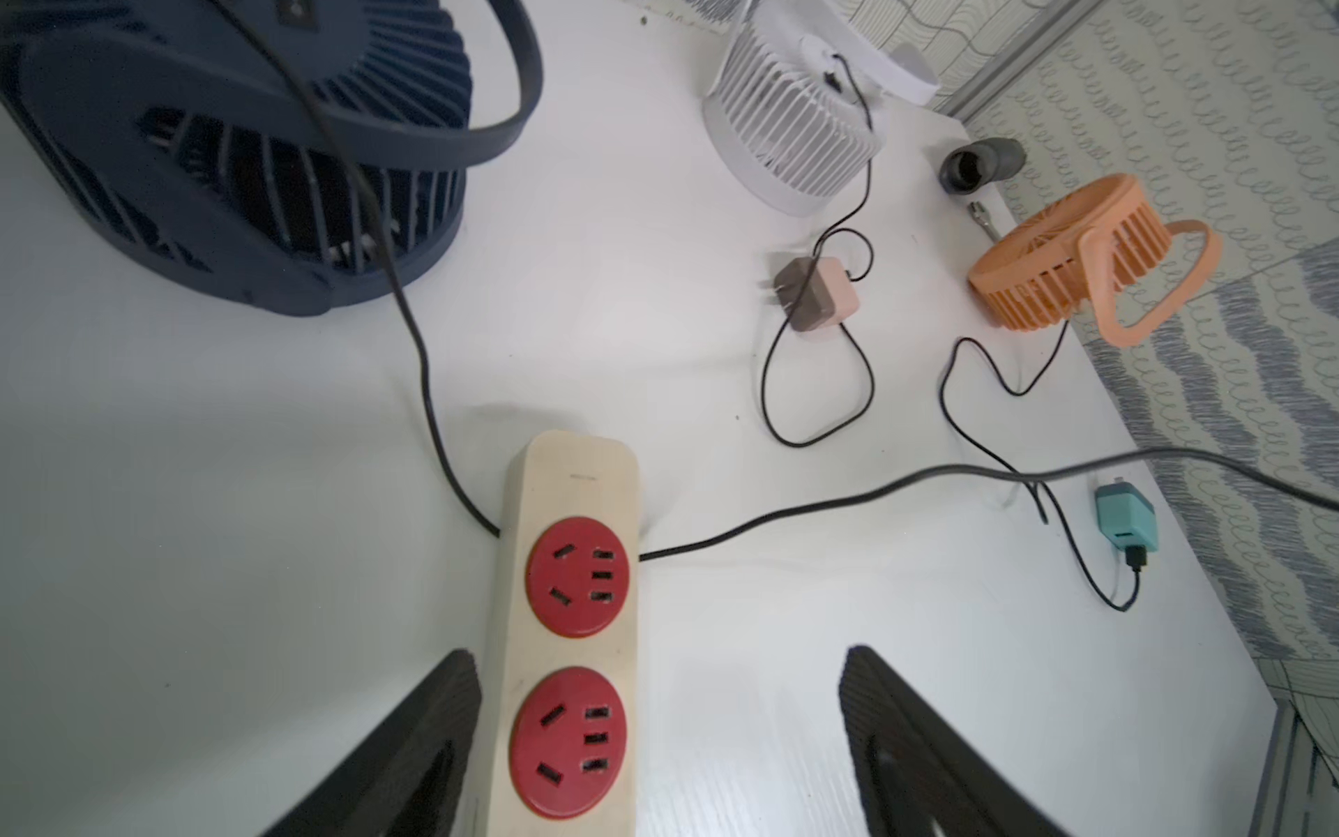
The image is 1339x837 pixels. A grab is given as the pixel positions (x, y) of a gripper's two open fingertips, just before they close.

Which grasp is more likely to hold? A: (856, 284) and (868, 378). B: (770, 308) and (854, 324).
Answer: B

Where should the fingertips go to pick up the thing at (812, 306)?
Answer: [[804, 254], [810, 351]]

